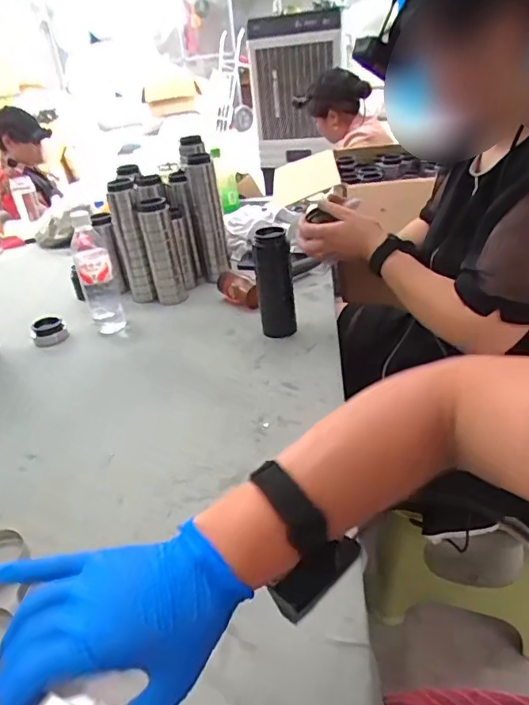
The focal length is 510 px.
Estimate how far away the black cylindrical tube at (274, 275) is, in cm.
90.2
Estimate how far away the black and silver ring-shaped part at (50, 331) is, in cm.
101.9
